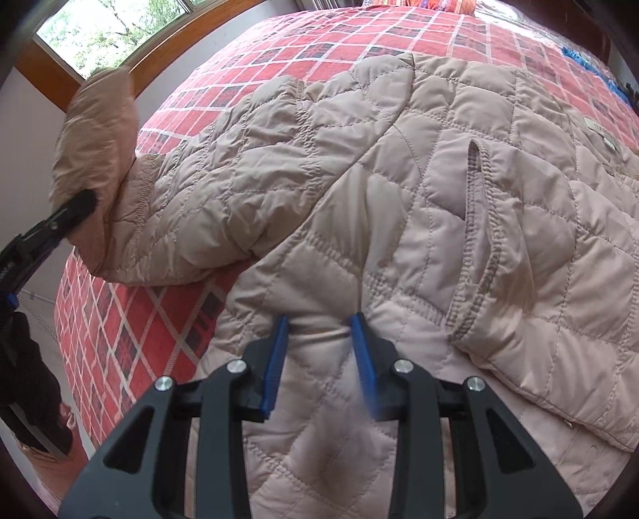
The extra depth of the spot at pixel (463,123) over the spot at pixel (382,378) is 4.2 centimeters.
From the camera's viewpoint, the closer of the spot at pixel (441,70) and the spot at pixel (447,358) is the spot at pixel (447,358).
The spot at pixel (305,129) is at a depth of 14.2 centimeters.
